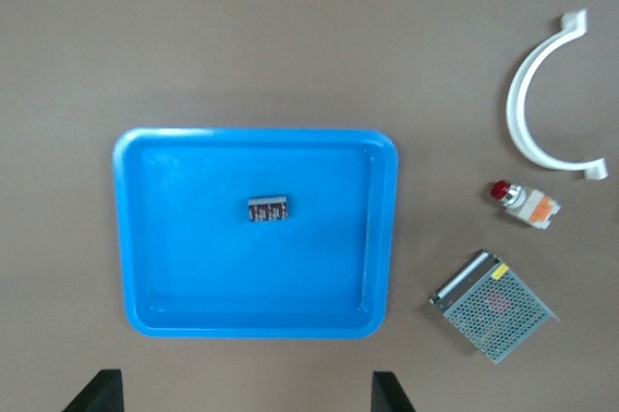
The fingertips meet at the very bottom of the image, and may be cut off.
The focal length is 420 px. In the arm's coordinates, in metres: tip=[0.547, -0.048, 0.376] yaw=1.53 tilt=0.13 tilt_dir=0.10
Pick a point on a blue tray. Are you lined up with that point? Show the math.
Blue tray: at (208, 271)
Going straight down, the gripper lands at: (259, 223)
Gap right in the image ≈ -0.069 m
Gap up in the image ≈ -0.068 m
Image right, in the arm's axes = (cos(yaw), sin(yaw)) = (cos(1.53), sin(1.53)) = (0.041, 0.999)
Image up, in the arm's axes = (-sin(yaw), cos(yaw)) = (-0.999, 0.041)
Move = gap right * image right + gap up * image up = -0.069 * (0.041, 0.999) + (-0.068) * (-0.999, 0.041) = (0.065, -0.072) m
New position = tip + move = (0.547, -0.048) + (0.065, -0.072) = (0.612, -0.120) m
Length of the move = sqrt(0.065^2 + (-0.072)^2) = 0.097 m
Lined up (within 0.02 m)? 0.097 >= 0.02, so no
